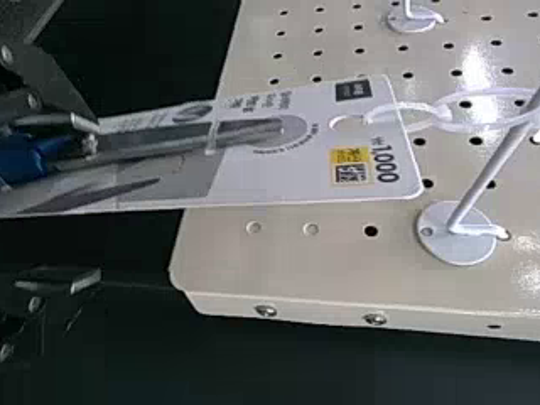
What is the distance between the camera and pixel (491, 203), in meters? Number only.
0.182
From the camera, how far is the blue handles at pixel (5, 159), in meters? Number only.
0.130
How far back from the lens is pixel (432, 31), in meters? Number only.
0.261
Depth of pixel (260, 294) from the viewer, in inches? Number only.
6.7
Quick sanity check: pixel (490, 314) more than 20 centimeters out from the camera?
no
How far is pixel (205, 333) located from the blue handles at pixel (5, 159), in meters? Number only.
0.125
